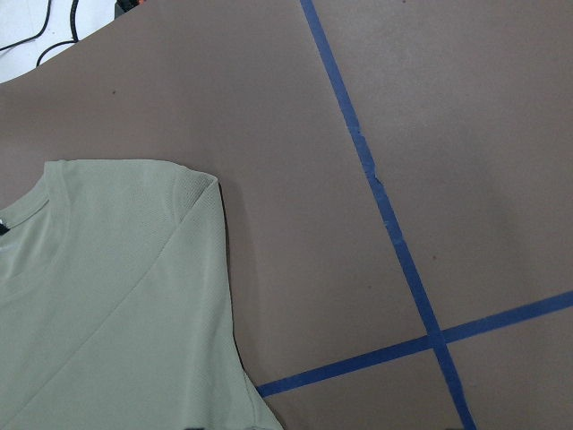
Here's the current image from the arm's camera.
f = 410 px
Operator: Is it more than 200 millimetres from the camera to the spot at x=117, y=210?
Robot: Yes.
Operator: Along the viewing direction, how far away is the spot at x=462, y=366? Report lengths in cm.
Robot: 30.3 centimetres.
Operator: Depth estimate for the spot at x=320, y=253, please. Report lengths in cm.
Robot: 34.6 centimetres.
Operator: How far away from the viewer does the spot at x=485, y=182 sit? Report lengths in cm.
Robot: 31.4 centimetres.
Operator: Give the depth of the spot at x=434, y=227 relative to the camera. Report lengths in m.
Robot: 0.321 metres.
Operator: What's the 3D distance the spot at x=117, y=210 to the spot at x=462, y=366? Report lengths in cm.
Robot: 33.8 centimetres.
